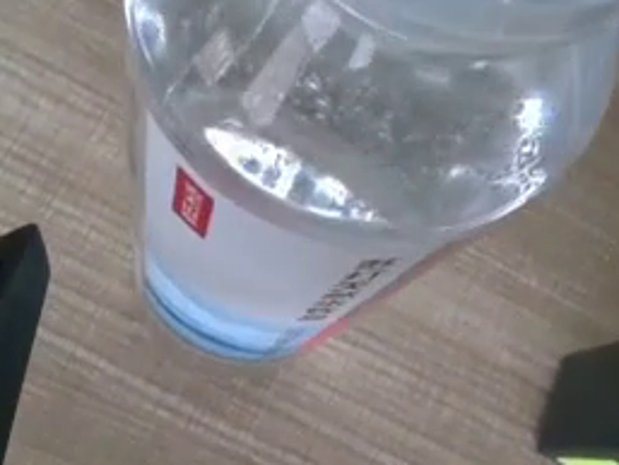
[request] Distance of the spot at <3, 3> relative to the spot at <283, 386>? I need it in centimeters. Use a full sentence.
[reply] The spot at <3, 3> lies at a distance from the spot at <283, 386> of about 14.5cm.
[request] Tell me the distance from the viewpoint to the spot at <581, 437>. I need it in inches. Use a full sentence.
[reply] The spot at <581, 437> has a depth from the camera of 8.7in.
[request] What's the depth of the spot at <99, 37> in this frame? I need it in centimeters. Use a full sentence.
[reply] Along the camera's viewing axis, the spot at <99, 37> is 24.9cm out.
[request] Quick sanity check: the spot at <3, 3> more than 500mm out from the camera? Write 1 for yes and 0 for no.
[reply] 0
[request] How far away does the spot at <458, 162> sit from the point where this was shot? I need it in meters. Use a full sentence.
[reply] The distance from the camera to the spot at <458, 162> is 0.080m.
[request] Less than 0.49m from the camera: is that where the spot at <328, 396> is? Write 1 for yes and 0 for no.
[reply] 1
